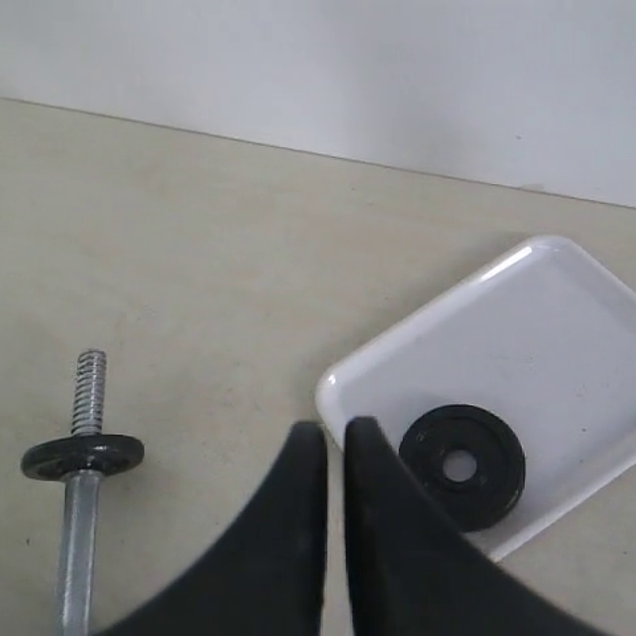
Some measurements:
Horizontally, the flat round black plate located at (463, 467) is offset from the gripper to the right.
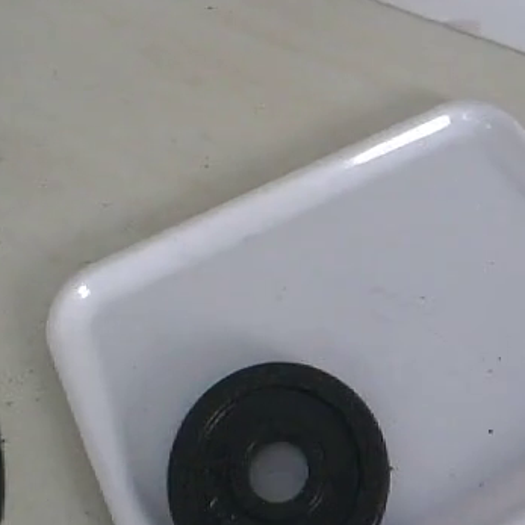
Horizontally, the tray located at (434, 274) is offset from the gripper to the right.
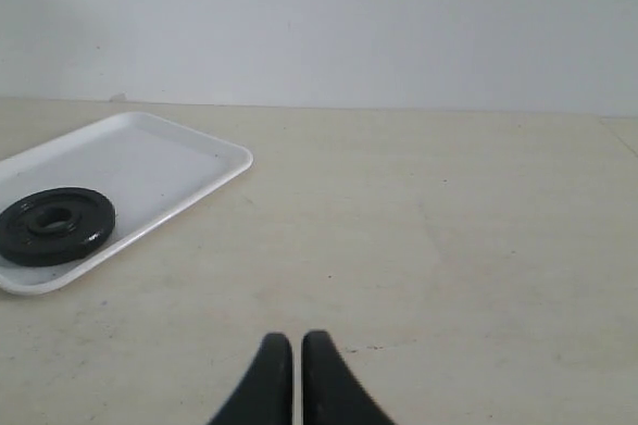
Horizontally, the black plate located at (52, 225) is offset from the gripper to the left.
